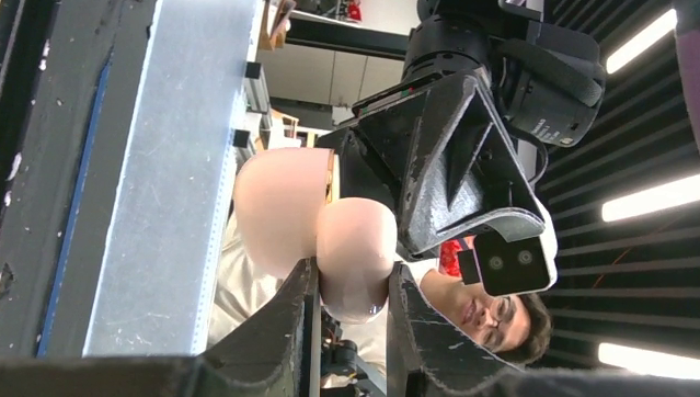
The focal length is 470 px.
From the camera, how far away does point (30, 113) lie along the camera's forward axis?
25.8cm

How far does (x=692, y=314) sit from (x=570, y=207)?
1367mm

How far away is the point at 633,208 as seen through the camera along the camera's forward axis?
2.96 metres

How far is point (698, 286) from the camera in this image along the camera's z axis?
252.2 centimetres

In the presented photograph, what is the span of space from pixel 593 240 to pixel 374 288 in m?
3.79

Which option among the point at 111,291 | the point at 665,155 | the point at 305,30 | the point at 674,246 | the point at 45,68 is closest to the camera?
the point at 45,68

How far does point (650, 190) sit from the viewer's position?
2.86 metres

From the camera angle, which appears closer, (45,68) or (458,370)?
(458,370)

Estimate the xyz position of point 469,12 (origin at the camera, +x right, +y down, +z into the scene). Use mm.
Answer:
(76, -118, 303)

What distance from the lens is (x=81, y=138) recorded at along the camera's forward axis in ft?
1.02

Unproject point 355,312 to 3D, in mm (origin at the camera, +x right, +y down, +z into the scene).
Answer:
(2, 32, 131)

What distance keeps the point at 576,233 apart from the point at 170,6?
377.5cm

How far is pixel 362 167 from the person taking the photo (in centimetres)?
21.2

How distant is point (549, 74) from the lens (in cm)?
29.1

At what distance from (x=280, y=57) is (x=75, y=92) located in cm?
465.0

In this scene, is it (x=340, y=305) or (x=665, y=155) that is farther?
(x=665, y=155)

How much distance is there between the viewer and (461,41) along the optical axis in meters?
0.28
